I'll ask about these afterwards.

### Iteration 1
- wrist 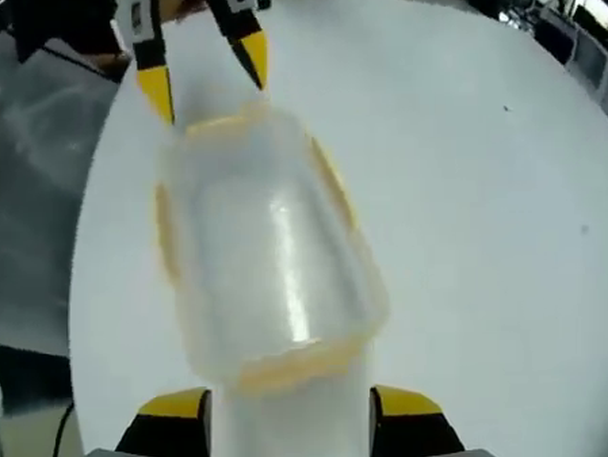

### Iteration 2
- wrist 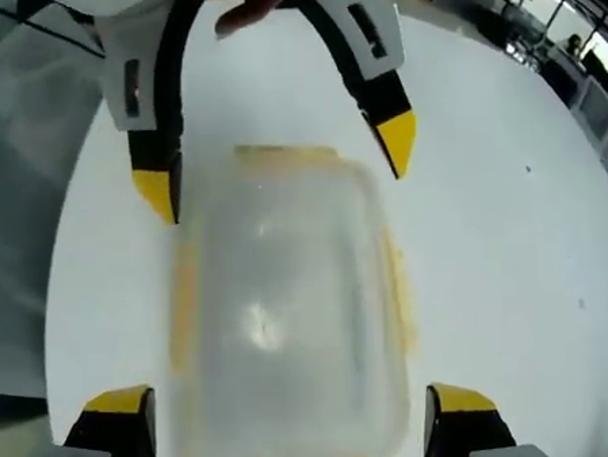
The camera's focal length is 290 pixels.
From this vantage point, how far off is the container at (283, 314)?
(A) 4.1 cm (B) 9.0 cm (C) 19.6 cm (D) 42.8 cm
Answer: C
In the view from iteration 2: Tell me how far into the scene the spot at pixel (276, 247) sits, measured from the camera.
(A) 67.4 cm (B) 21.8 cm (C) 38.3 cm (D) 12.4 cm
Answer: B
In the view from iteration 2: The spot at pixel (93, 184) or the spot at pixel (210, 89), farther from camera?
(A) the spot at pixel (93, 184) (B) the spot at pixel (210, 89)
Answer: B
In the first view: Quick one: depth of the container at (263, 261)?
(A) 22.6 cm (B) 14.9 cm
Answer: A
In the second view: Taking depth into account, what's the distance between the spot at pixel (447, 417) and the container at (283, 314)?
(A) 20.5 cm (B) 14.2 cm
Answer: B
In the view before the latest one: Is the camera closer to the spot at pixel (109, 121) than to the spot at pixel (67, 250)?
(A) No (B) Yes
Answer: A
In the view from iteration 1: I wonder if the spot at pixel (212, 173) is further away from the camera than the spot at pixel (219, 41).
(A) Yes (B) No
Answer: B
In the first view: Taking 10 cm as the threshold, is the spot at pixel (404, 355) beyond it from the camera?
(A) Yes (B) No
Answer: A
